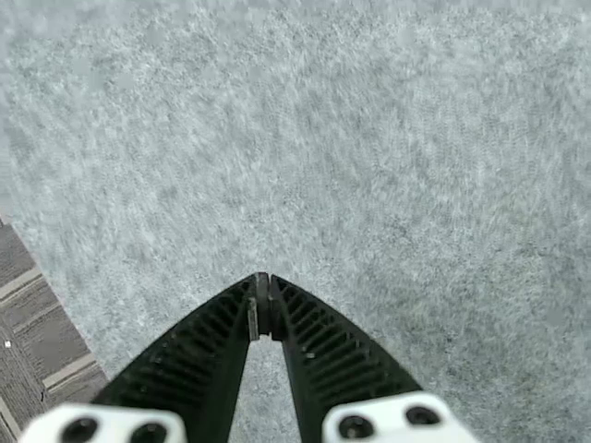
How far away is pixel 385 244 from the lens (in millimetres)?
196

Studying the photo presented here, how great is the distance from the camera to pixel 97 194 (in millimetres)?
211

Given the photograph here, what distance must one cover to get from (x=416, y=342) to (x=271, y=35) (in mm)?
159

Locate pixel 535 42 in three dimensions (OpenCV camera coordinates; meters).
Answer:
(0.109, -0.076, 0.183)

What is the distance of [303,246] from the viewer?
0.659 feet

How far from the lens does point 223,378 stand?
0.092 meters

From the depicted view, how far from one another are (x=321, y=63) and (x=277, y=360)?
14.3 cm

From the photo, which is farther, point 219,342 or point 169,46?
point 169,46

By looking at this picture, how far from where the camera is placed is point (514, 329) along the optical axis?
7.51 inches

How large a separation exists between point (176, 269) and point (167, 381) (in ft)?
0.418

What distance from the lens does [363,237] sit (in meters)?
0.197

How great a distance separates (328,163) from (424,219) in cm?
5.1

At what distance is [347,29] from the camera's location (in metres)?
0.193

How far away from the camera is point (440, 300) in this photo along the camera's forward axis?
0.194m

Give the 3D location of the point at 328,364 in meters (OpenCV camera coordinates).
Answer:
(0.009, 0.032, 0.091)

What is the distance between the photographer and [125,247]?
212 mm

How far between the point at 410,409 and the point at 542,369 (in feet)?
0.501

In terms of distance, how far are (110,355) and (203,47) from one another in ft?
0.527

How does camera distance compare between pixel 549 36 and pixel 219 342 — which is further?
pixel 549 36

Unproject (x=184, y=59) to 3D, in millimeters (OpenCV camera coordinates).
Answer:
(-48, -75, 202)

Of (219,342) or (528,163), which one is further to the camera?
(528,163)
